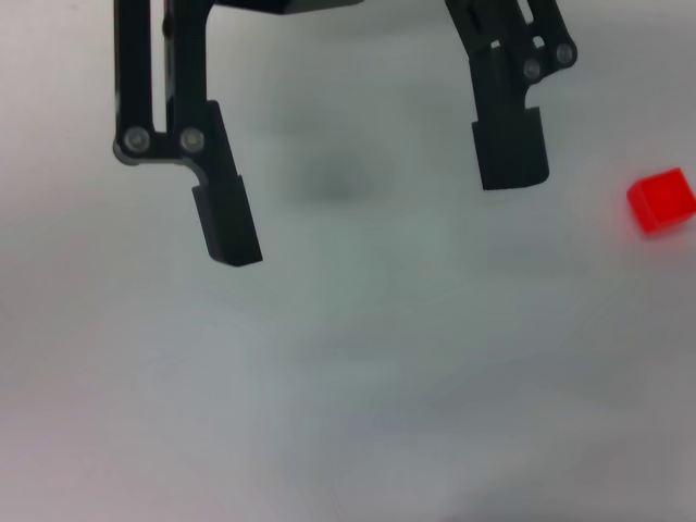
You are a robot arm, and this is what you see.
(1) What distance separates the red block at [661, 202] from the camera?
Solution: 211 millimeters.
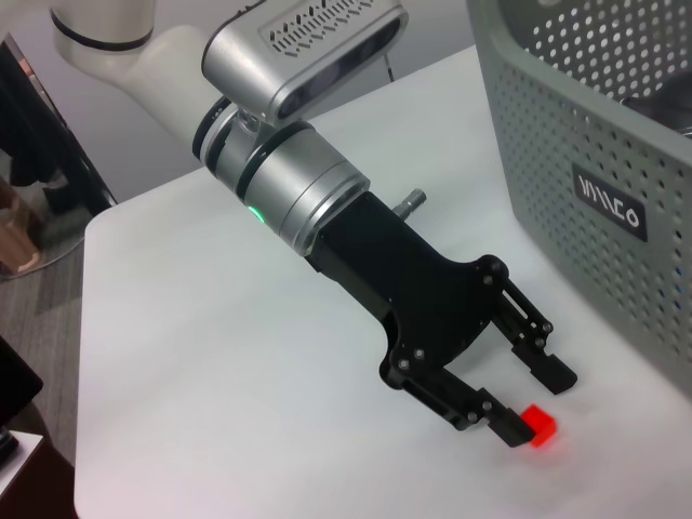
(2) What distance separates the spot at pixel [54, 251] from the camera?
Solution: 2233 millimeters.
